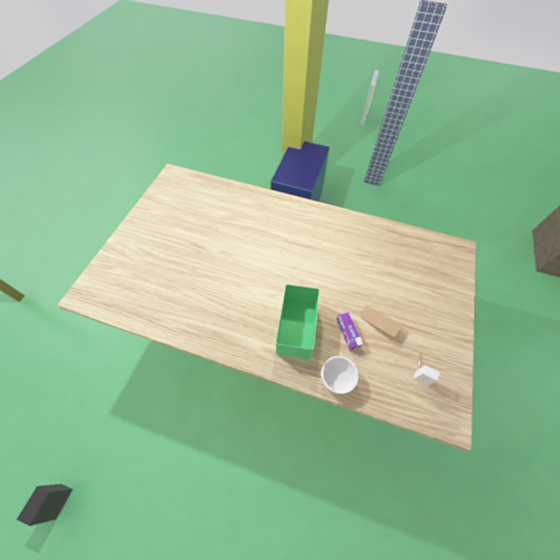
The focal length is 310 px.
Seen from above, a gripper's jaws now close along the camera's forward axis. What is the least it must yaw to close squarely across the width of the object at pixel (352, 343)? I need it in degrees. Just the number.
73
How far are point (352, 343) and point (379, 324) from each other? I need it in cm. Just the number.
14.9
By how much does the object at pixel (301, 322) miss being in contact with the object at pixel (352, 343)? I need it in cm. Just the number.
8.4
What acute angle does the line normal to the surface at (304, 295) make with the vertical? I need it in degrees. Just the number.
90
